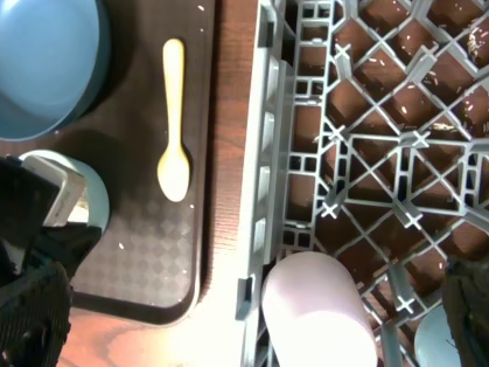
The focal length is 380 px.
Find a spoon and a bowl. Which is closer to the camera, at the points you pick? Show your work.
Spoon: at (173, 170), depth ≈ 37.5 cm
Bowl: at (25, 47), depth ≈ 43.1 cm
Depths: 37.5 < 43.1
Closer: spoon
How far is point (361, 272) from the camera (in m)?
0.330
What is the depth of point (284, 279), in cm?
26.5
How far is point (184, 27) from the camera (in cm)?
37.8
